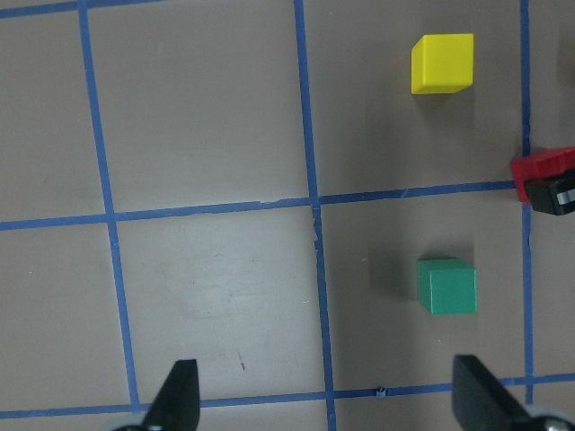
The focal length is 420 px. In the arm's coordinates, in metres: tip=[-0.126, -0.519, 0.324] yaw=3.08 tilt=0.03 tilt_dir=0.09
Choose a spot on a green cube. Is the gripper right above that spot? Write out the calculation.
Green cube: at (448, 285)
Spot straight below the gripper: (308, 235)
Error right in the picture ~ 0.148 m
Error up in the picture ~ -0.049 m
Picture right, in the arm's axes = (cos(yaw), sin(yaw)) = (cos(3.08), sin(3.08)) = (-0.998, 0.062)
Picture up, in the arm's axes = (-sin(yaw), cos(yaw)) = (-0.062, -0.998)
Move = error right * picture right + error up * picture up = 0.148 * (-0.998, 0.062) + (-0.049) * (-0.062, -0.998) = (-0.145, 0.058) m
New position = tip + move = (-0.126, -0.519) + (-0.145, 0.058) = (-0.271, -0.461) m
Distance to move = sqrt((-0.145)**2 + 0.058**2) = 0.156 m
Lined up (within 0.02 m)? 0.156 >= 0.02, so no
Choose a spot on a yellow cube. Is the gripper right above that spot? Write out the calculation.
Yellow cube: at (442, 63)
Spot straight below the gripper: (308, 235)
Error right in the picture ~ 0.134 m
Error up in the picture ~ 0.181 m
Picture right, in the arm's axes = (cos(yaw), sin(yaw)) = (cos(3.08), sin(3.08)) = (-0.998, 0.062)
Picture up, in the arm's axes = (-sin(yaw), cos(yaw)) = (-0.062, -0.998)
Move = error right * picture right + error up * picture up = 0.134 * (-0.998, 0.062) + 0.181 * (-0.062, -0.998) = (-0.145, -0.172) m
New position = tip + move = (-0.126, -0.519) + (-0.145, -0.172) = (-0.271, -0.691) m
Distance to move = sqrt((-0.145)**2 + (-0.172)**2) = 0.225 m
Lined up (within 0.02 m)? 0.225 >= 0.02, so no
